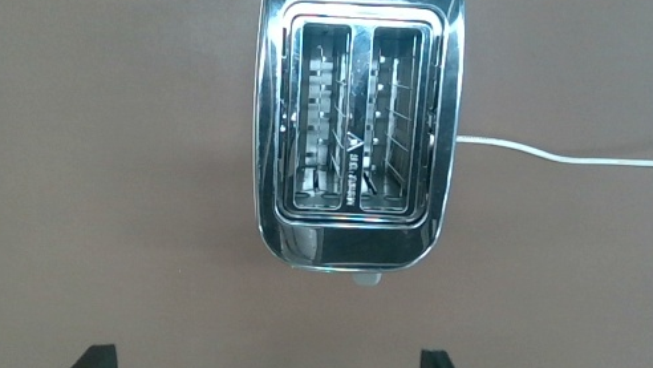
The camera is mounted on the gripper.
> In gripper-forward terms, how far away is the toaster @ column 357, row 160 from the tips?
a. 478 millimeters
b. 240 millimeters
b. 240 millimeters
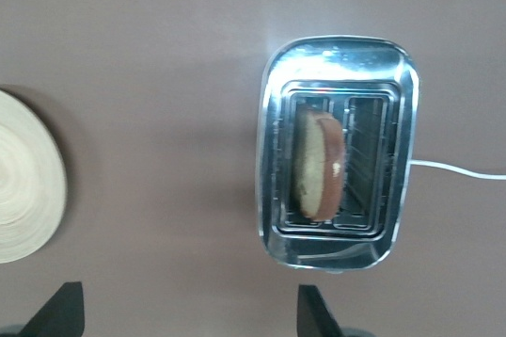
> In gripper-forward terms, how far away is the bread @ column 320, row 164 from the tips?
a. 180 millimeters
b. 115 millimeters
a. 180 millimeters
